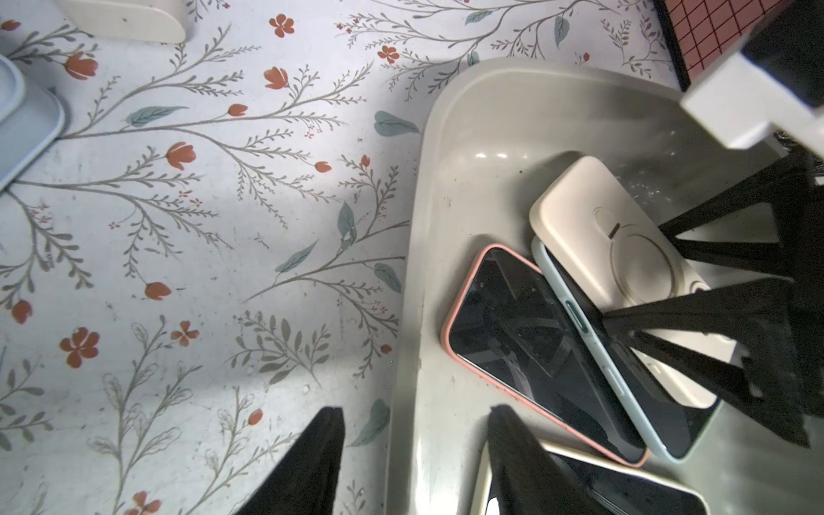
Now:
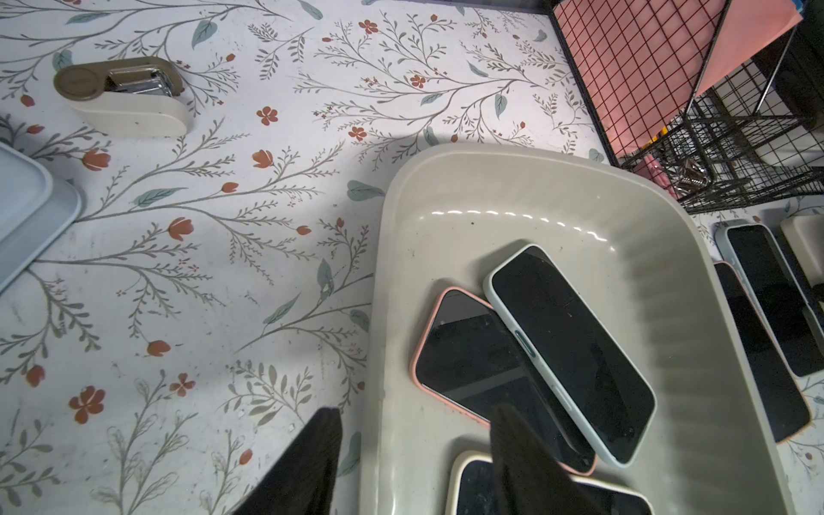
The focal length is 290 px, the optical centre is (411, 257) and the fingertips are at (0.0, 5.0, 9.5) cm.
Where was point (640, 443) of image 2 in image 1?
[699, 438]
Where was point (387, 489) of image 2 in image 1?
[412, 463]
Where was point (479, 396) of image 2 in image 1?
[518, 372]
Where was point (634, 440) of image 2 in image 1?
[693, 435]
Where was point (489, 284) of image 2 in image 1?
[538, 242]
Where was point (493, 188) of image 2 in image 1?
[550, 126]
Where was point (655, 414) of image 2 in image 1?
[720, 408]
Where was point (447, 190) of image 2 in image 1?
[495, 125]
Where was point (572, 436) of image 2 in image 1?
[623, 423]
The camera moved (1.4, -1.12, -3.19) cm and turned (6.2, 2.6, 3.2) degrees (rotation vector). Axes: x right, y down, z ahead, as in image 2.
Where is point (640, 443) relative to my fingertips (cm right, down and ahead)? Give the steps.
In image 1: (699, 438)
Lens distortion: small
With the camera's turn undone = (699, 438) rotated by (-6.2, -2.6, -3.2) degrees = (704, 458)
Disparity in x = 704 - 640 = 64 px
Pixels from centre = 704 - 411 = 293 px
Depth = (focal length × move right - pixels from centre × move ahead) / disparity = (290 × 1.4 - 293 × (-3.19)) / 64 = (406 - (-934.67)) / 64 = 1340.67 / 64 = 20.9 cm
Right of the camera ≈ 16.6 cm
Down from the camera ≈ 12.6 cm
From the fingertips = (right, down, depth) - fingertips = (16.6, 12.6, 20.9) - (0.0, 5.0, 9.5) = (16.6, 7.6, 11.4) cm
Would the fingertips close on that exact spot? no
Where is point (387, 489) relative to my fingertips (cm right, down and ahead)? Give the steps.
In image 1: (412, 463)
Lens distortion: small, but non-square pixels can throw off triangulation
Depth by eye ≈ 17.6 cm
Right of the camera ≈ -1.5 cm
Down from the camera ≈ 13.2 cm
From the fingertips = (right, down, depth) - fingertips = (-1.5, 13.2, 17.6) - (0.0, 5.0, 9.5) = (-1.5, 8.2, 8.1) cm
Would the fingertips close on that exact spot? no
